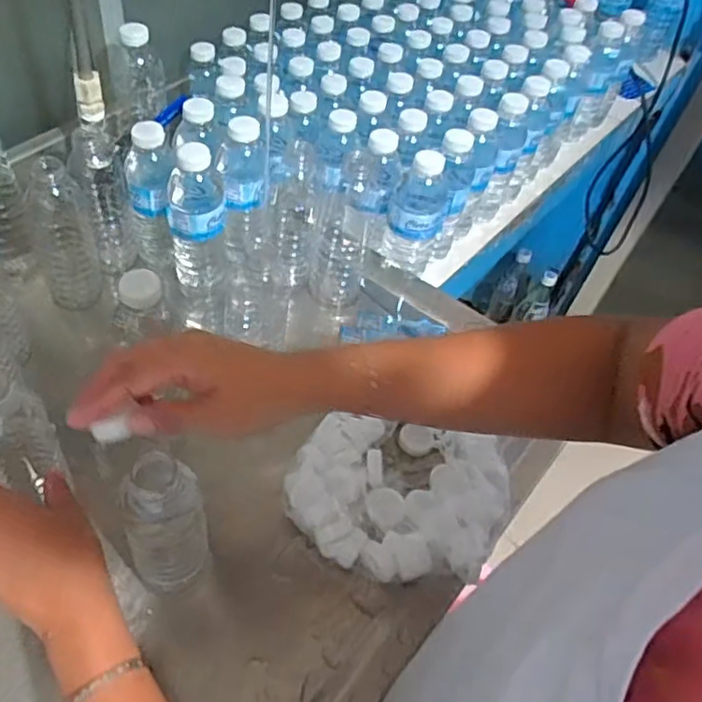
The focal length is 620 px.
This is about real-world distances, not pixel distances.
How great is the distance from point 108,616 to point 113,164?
430 millimetres

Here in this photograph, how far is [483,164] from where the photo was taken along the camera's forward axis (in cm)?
75.4

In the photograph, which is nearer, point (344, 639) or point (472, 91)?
point (344, 639)

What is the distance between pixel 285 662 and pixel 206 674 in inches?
2.35

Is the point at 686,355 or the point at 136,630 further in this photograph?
the point at 136,630

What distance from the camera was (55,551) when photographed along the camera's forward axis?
377 millimetres

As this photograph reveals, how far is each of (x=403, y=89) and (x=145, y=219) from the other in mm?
354

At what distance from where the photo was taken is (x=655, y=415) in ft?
1.26

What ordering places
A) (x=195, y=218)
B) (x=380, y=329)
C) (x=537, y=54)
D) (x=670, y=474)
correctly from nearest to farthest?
(x=670, y=474) < (x=195, y=218) < (x=380, y=329) < (x=537, y=54)

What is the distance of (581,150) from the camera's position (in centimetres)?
103.6

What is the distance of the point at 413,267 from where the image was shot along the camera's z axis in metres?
0.75

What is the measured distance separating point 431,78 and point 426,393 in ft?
1.80

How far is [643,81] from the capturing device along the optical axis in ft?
3.92

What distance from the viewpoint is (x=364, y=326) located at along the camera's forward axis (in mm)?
682

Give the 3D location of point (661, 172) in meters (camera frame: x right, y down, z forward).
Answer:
(0.659, -0.396, 1.462)

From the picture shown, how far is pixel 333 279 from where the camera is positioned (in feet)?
2.29

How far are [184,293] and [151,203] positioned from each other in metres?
0.11

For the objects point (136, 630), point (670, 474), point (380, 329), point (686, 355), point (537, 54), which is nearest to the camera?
point (670, 474)

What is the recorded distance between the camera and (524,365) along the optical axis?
41.9cm

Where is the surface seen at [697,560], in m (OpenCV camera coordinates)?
(0.116, 0.071, 0.242)

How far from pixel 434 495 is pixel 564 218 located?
1.14 meters

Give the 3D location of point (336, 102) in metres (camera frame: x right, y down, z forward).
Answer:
(-0.021, -0.309, 0.756)
